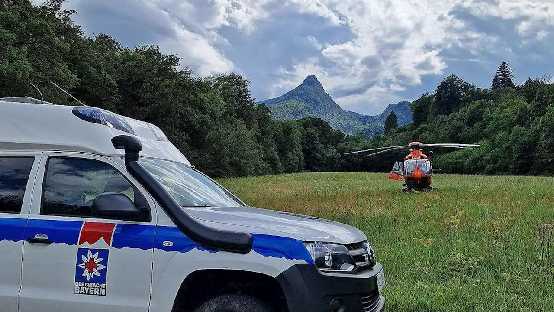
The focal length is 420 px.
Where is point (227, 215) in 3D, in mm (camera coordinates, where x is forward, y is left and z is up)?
(3475, 407, -486)

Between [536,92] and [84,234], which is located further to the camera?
[536,92]

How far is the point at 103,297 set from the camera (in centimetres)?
322

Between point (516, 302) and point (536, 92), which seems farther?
point (536, 92)

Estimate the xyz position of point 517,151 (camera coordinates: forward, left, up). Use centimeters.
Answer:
(6500, -3704, 70)

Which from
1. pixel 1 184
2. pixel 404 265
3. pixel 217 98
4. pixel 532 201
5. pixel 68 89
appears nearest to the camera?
pixel 1 184

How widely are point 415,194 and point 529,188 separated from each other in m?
4.90

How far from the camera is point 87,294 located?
3248 mm

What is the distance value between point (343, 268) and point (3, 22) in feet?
80.1

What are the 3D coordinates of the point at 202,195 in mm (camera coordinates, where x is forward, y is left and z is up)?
(4125, 724, -386)

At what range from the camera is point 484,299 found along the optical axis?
205 inches

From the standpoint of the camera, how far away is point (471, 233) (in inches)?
352

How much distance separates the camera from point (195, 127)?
53.3 metres

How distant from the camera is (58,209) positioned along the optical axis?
11.6 feet

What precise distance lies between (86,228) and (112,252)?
1.01ft

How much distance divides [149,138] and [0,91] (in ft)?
69.5

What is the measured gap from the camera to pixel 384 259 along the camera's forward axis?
23.8 ft

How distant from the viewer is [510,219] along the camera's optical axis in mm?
10148

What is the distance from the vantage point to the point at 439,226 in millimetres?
9734

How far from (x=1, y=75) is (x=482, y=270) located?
21250 millimetres

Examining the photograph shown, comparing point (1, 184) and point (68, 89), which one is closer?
point (1, 184)

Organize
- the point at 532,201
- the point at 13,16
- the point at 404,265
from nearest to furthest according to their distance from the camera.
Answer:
the point at 404,265, the point at 532,201, the point at 13,16

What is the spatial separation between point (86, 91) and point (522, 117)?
68.1 meters
